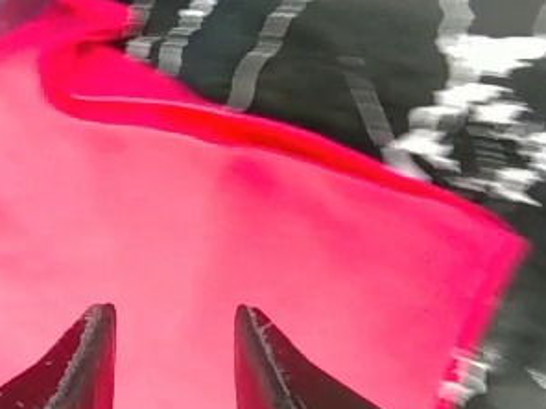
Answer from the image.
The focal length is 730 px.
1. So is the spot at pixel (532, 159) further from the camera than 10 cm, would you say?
Yes.
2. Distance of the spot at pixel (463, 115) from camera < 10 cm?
No.
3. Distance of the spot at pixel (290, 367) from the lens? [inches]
4.2 in.
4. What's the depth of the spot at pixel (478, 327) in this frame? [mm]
215 mm.
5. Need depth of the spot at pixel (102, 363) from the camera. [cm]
11.6 cm.
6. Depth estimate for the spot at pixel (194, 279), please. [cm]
23.3 cm.
